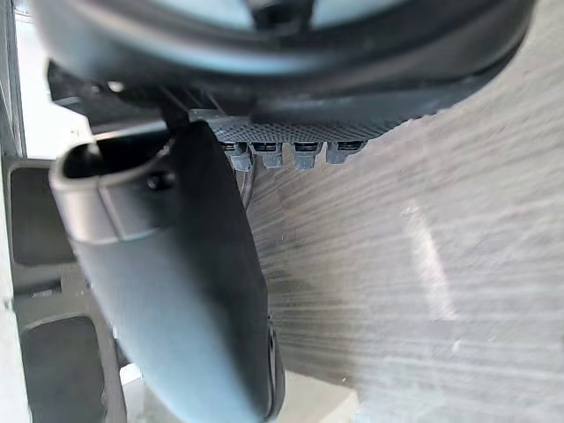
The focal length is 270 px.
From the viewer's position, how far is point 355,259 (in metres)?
0.779

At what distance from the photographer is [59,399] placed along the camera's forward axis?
0.427m

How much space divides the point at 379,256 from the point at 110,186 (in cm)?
73.6

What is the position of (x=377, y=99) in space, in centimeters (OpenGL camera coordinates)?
(2.2, 2.9, -6.5)

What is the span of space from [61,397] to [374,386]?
0.746 metres

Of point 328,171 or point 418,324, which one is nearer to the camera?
point 418,324

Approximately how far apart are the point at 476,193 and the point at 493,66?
0.567 meters

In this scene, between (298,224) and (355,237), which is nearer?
(355,237)

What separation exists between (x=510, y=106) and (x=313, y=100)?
598 mm

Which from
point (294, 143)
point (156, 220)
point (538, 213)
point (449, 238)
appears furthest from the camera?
point (449, 238)

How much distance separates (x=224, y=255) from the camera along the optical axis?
0.061 metres

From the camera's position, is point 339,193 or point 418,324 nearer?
point 418,324

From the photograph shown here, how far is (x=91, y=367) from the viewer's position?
0.481m

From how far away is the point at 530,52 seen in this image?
44.2 centimetres

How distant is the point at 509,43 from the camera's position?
6.2 cm

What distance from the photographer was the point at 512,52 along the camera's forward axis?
67 mm

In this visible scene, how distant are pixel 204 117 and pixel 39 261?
558mm

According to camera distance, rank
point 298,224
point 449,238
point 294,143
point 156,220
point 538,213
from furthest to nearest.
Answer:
point 298,224
point 449,238
point 538,213
point 294,143
point 156,220

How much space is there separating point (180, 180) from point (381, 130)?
0.068 m

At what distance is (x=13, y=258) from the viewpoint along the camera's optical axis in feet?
1.359

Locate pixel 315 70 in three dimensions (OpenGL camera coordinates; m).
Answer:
(0.006, 0.030, -0.055)

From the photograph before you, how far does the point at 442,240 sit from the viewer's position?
0.591m

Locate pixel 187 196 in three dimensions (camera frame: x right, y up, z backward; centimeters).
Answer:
(-2.0, 0.4, -5.4)
